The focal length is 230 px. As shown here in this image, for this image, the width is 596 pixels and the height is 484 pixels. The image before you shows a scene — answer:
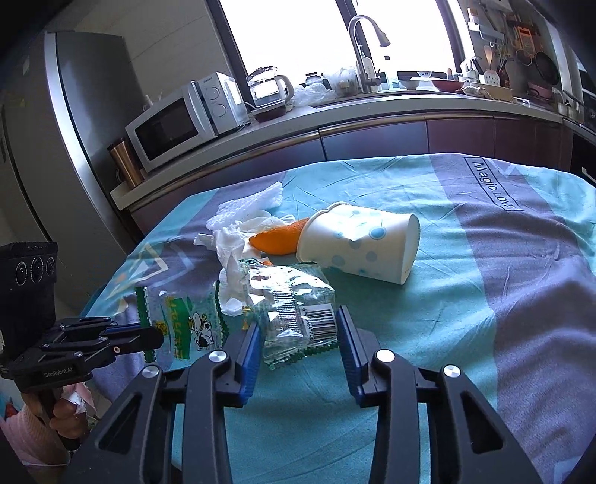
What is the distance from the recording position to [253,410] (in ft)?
0.41

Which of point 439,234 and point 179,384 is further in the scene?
point 439,234

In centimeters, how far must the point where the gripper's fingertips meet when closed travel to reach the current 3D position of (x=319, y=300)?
2.0

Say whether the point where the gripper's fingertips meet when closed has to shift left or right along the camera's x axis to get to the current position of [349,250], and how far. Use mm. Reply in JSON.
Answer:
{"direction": "right", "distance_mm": 33}

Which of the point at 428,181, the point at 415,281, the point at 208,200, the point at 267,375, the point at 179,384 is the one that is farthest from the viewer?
the point at 208,200

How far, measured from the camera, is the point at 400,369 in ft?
0.22

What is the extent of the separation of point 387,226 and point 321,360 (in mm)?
100

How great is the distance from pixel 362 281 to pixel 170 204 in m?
0.71

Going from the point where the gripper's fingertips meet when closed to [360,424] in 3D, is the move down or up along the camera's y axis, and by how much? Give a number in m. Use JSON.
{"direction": "down", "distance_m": 0.059}

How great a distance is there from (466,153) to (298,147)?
586 mm

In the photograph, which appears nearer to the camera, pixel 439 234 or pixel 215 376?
pixel 215 376

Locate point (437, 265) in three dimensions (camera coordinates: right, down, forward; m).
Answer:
(0.117, 0.006, 0.169)

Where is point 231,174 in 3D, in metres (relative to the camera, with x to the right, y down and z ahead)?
(-0.201, -0.246, 0.625)

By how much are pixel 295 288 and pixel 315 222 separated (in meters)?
0.07

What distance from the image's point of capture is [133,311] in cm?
23.8

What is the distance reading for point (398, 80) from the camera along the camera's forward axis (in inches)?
33.04

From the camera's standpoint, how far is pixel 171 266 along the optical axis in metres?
0.29

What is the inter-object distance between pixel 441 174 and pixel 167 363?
409 mm

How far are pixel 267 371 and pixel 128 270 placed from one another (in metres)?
0.35

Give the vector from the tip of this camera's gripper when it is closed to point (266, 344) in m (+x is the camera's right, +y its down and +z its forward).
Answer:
(-0.017, 0.007, -0.022)

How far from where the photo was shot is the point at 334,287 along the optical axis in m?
0.19

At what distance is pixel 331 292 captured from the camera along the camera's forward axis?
0.12 metres

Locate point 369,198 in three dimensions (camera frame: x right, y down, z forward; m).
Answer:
(0.089, -0.075, 0.275)

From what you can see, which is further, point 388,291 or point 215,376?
point 388,291

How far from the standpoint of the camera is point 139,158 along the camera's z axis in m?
0.71

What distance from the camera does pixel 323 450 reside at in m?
0.10

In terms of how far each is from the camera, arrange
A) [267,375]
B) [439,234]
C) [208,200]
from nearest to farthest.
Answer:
[267,375] < [439,234] < [208,200]
